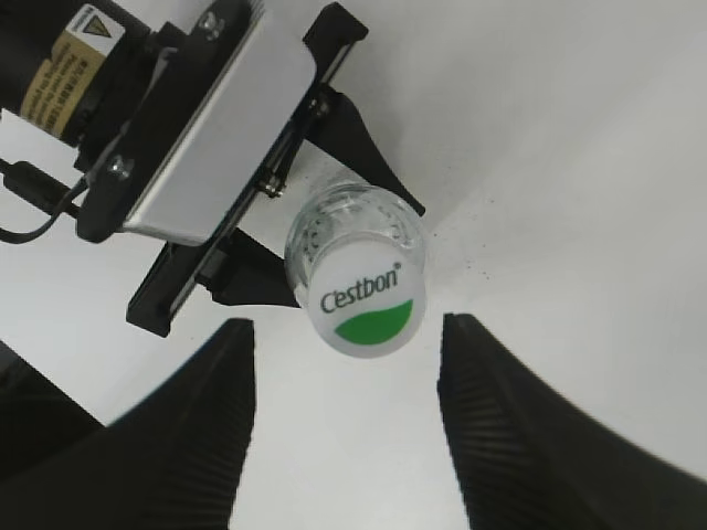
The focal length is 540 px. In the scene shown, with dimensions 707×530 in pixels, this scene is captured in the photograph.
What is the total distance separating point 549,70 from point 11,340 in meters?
0.339

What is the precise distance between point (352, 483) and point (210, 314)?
0.440 ft

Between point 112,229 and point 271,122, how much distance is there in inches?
1.99

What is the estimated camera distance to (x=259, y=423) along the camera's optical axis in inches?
12.80

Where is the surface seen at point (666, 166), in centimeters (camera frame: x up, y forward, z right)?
(4.4, 30.6, 17.4)

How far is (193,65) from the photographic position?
14.0 cm

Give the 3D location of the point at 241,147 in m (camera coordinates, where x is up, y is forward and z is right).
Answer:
(0.026, 0.145, -0.031)

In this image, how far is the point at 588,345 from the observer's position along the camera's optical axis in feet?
1.046

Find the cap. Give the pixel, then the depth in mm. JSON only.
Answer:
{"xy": [369, 305], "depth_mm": 137}

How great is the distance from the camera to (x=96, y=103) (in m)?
0.187

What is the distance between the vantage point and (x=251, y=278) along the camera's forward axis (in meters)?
0.222

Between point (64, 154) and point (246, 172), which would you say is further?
point (64, 154)

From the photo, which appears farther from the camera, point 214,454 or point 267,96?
point 267,96

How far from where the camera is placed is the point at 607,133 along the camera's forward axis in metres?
0.303

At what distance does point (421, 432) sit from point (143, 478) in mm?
283

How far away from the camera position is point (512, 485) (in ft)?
0.254

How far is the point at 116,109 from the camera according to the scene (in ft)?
0.613
